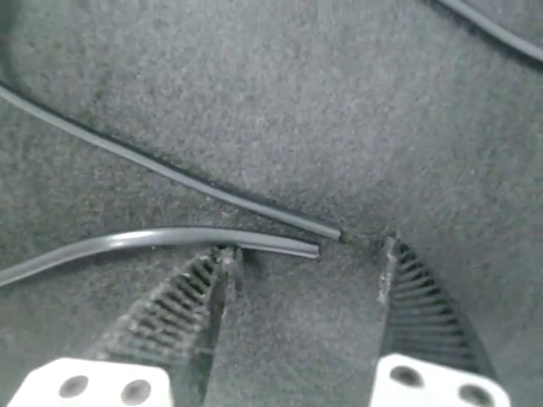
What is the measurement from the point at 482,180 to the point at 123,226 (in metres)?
0.112

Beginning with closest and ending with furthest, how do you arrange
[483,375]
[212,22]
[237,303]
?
[483,375]
[212,22]
[237,303]

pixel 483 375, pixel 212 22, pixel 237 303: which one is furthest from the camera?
pixel 237 303

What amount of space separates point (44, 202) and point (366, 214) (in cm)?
10.1

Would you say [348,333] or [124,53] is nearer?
[124,53]

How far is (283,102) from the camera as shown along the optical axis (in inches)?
4.43

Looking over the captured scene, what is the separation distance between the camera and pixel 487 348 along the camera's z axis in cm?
13.2

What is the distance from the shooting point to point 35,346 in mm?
137

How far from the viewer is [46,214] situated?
122mm

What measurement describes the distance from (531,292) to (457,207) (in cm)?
4.0

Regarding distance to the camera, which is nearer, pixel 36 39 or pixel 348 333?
pixel 36 39

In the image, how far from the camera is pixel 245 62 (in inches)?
4.33

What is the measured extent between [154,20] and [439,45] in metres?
0.079

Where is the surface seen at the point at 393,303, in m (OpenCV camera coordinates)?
(0.031, 0.026, 0.094)

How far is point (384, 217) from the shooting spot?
12.1 centimetres

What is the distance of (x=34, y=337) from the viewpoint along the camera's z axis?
0.446ft

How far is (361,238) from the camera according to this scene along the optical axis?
12.3cm

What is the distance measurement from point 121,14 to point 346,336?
0.398 feet

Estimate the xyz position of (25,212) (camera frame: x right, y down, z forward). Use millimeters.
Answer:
(-76, 4, 122)

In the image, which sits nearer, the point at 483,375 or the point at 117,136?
the point at 483,375

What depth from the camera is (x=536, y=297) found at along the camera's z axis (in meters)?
0.128

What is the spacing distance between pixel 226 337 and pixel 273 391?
27 mm

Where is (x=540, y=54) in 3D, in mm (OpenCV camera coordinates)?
(76, -40, 107)
